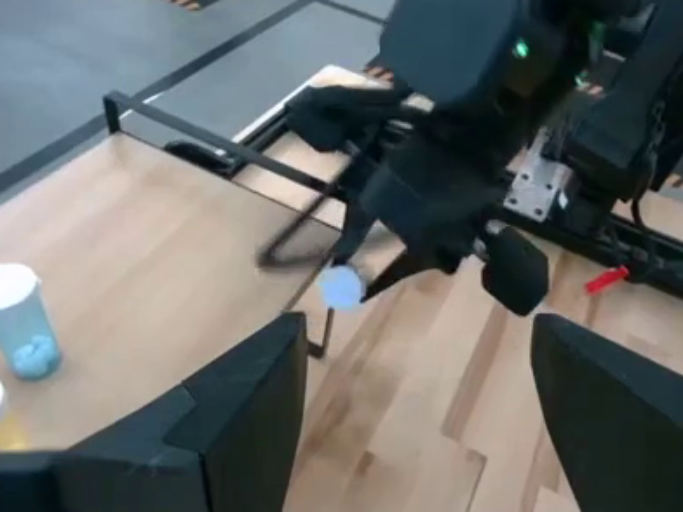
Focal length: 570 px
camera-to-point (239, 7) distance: 2738 millimeters
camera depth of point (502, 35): 218 millimeters
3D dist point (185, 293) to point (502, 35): 224 millimeters
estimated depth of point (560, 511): 419 millimeters
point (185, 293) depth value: 337 millimeters
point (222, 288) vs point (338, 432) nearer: point (222, 288)
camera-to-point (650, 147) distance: 508 millimeters
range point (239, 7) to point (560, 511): 2790 millimeters
